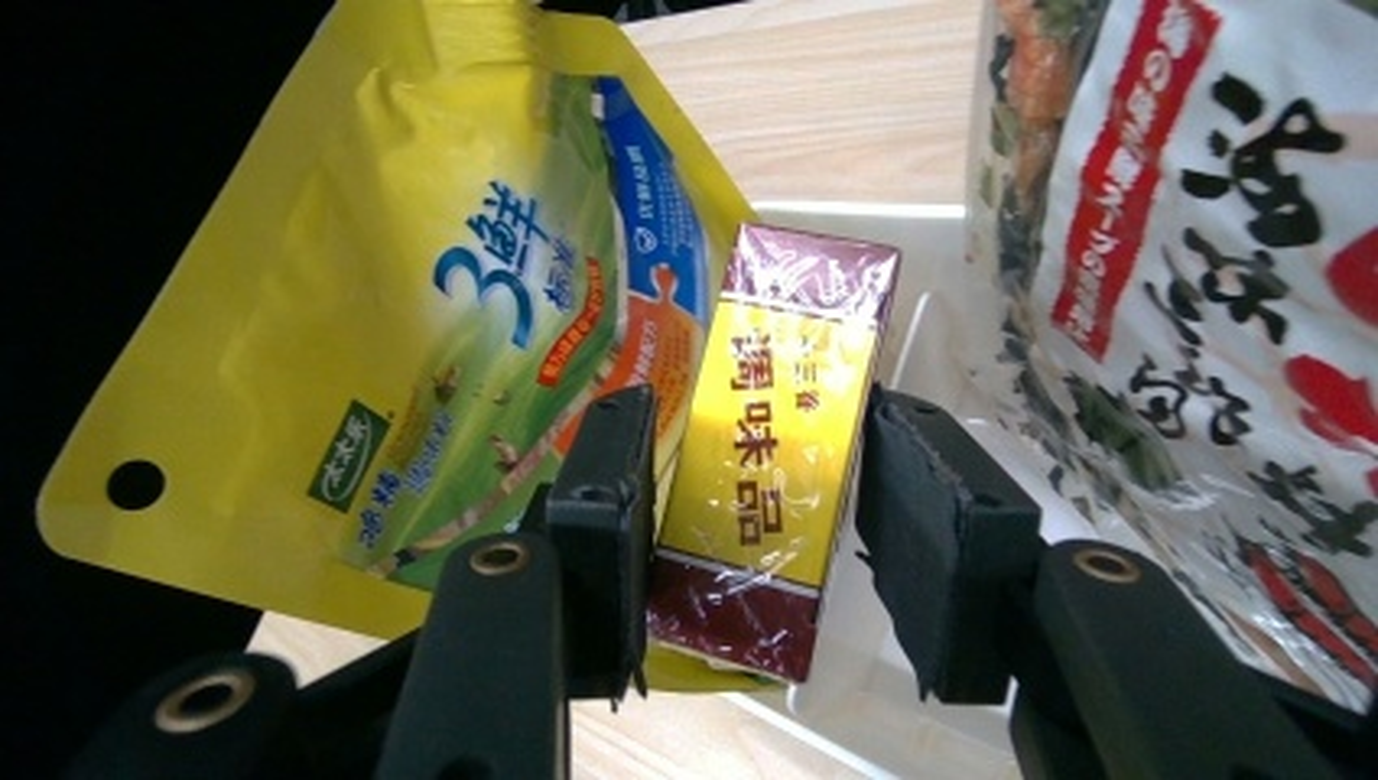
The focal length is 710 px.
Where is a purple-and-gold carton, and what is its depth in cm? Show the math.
Location: (778, 446)
Edge pixels: (719, 663), (823, 237)
Span in the image = √((823 - 719)² + (663 - 237)²) = 439 px
Actual span ≈ 5.9 cm
Distance from the camera = focal length × actual span / span in the image = 710 × 5.9 / 439 = 9.5 cm
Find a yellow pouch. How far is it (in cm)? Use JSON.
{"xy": [424, 307], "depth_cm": 12.8}
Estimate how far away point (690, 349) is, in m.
0.180
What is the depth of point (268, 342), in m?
0.104
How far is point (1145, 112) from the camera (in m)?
0.090
